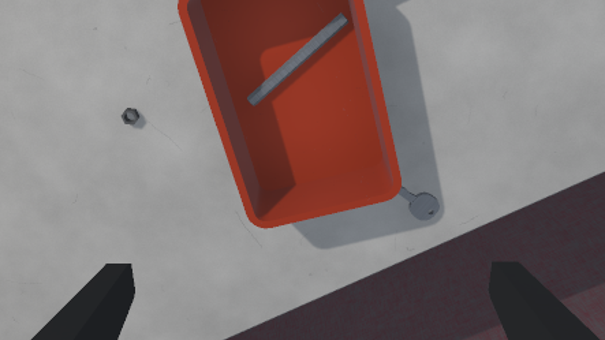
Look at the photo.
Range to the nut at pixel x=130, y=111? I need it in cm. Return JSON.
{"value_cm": 34.4}
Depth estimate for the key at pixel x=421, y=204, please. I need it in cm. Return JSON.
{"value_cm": 37.4}
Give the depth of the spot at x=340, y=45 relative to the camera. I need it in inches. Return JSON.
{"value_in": 13.0}
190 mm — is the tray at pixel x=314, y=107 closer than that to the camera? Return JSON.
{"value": false}
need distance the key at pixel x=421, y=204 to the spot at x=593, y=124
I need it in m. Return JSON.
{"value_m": 0.122}
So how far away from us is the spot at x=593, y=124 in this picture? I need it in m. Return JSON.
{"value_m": 0.357}
